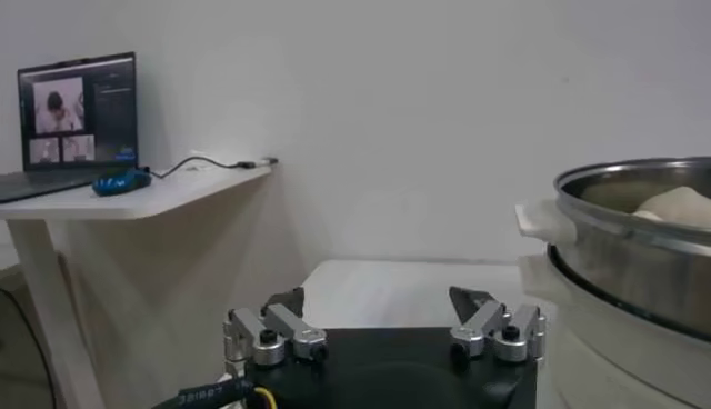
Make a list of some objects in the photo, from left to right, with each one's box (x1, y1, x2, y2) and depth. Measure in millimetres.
black laptop: [0, 53, 139, 203], 835 mm
blue computer mouse: [92, 169, 152, 197], 548 mm
metal steamer pot: [517, 158, 711, 341], 241 mm

